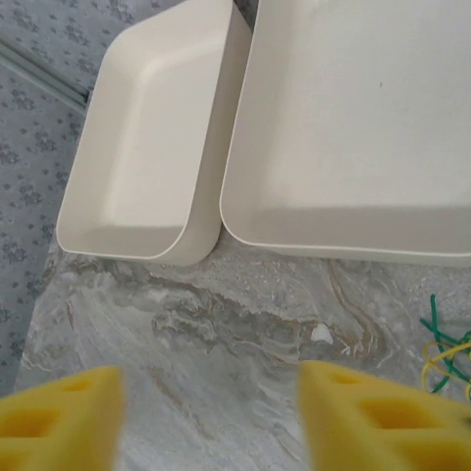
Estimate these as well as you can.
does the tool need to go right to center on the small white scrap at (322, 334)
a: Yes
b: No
a
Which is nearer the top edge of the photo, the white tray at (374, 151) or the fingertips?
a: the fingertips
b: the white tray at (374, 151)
b
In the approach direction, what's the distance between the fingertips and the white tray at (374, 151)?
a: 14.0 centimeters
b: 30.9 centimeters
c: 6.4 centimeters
b
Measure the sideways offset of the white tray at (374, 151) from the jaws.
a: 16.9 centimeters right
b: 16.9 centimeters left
a
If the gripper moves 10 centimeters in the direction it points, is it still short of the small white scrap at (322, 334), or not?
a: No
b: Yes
b
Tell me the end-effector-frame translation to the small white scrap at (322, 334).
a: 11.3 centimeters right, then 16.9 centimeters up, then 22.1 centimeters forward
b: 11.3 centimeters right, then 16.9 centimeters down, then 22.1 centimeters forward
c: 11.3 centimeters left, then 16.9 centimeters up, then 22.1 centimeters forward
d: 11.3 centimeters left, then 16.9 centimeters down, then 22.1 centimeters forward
b
